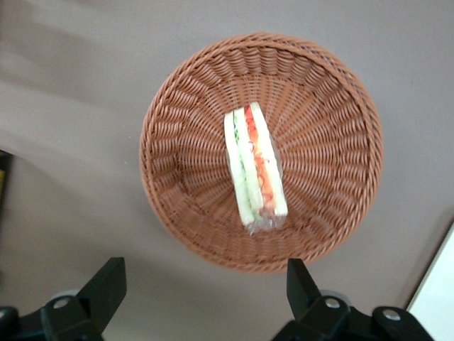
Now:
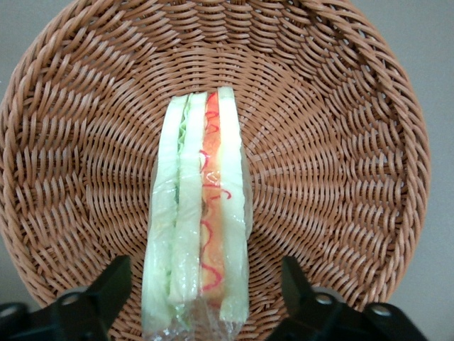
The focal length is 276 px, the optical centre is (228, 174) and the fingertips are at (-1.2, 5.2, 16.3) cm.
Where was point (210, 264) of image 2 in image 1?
[266, 192]
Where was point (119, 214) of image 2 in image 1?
[205, 187]
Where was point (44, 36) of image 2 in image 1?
[155, 99]
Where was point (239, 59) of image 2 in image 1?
[257, 82]
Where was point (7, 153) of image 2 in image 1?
[148, 163]
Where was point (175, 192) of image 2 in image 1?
[241, 164]
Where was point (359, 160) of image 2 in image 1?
[342, 127]
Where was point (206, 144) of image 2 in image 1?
[251, 137]
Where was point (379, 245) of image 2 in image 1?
[361, 174]
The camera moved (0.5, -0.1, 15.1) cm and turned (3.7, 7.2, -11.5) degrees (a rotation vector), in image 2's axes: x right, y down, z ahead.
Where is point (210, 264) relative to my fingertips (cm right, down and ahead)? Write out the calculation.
Match in image 1: (266, 192)
Lens distortion: small
With the camera's turn undone = (266, 192) rotated by (-3.7, -7.2, 11.5) degrees = (225, 213)
Parallax in y = 213 − 264 = -51 px
Pixels from centre = 213 − 174 = 39 px
Depth = (focal length × move down − pixels from centre × move ahead) / parallax = (276 × (-0.1) − 39 × 15.1) / (-51) = (-27.6 − 588.9) / (-51) = -616.5 / (-51) = 12.1 cm
Right of the camera = (x − centre x) × depth / focal length = (210 − 228) × 12.1 / 276 = -0.8 cm
Down from the camera = (y − centre y) × depth / focal length = (264 − 174) × 12.1 / 276 = 3.9 cm
Offset = (right, down, depth) − fingertips = (-0.8, 3.9, 12.1) − (-1.2, 5.2, 16.3) = (0.4, -1.3, -4.2) cm
Would the fingertips close on that exact spot? no
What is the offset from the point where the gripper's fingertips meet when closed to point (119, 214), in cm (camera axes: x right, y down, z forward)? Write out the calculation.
Match in image 1: (205, 187)
Lens distortion: small
With the camera's turn undone = (205, 187) rotated by (-3.7, -7.2, 11.5) degrees = (166, 197)
Parallax in x = 166 − 119 = 47 px
Pixels from centre = 166 − 228 = -62 px
Depth = (focal length × move right − pixels from centre × move ahead) / parallax = (276 × 0.5 − (-62) × 15.1) / 47 = (138 − (-936.2)) / 47 = 1074.2 / 47 = 22.9 cm
Right of the camera = (x − centre x) × depth / focal length = (119 − 228) × 22.9 / 276 = -9.0 cm
Down from the camera = (y − centre y) × depth / focal length = (214 − 174) × 22.9 / 276 = 3.3 cm
Offset = (right, down, depth) − fingertips = (-9.0, 3.3, 22.9) − (-1.2, 5.2, 16.3) = (-7.8, -1.9, 6.6) cm
Would the fingertips close on that exact spot? no
